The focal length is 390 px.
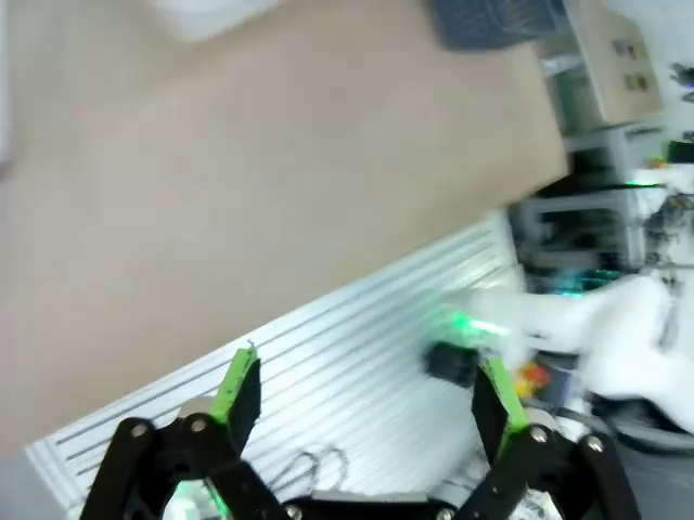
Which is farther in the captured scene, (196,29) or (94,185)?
(196,29)

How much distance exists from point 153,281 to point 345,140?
0.303m

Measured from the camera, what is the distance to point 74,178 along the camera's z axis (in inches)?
13.76

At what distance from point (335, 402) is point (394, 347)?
0.157 m

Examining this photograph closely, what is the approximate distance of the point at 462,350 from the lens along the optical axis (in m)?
0.757

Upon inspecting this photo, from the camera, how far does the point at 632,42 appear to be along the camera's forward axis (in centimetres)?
249.6

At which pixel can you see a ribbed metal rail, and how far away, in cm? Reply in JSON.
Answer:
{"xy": [358, 336], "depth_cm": 70.6}

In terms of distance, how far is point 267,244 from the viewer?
0.466 metres

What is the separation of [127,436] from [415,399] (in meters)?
0.765

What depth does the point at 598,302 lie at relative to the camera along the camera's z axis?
646mm

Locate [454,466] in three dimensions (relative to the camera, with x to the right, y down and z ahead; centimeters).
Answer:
(26.9, 50.1, 86.8)

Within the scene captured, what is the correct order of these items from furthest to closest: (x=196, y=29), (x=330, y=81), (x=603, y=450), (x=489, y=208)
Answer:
(x=489, y=208), (x=330, y=81), (x=196, y=29), (x=603, y=450)

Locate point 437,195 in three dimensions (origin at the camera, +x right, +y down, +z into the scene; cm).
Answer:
(14.1, -11.0, 59.6)

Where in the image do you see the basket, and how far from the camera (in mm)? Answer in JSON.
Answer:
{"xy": [495, 23], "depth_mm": 470}

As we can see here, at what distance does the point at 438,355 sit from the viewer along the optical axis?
0.773 metres

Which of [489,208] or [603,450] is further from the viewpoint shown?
[489,208]

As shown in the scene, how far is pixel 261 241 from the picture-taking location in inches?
18.24

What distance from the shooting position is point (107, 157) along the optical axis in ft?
1.206

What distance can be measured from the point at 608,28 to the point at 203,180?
3514mm
